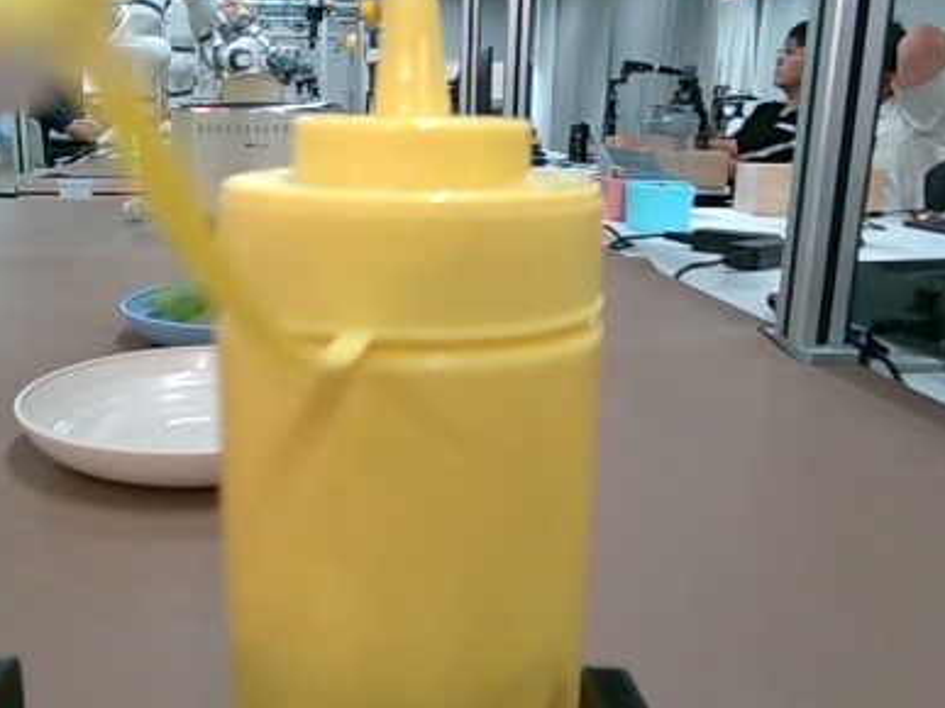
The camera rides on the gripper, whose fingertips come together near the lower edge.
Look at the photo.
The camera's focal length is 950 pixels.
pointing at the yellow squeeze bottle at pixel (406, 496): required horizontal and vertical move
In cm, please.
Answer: Right: 1.5 centimeters, up: 4.2 centimeters
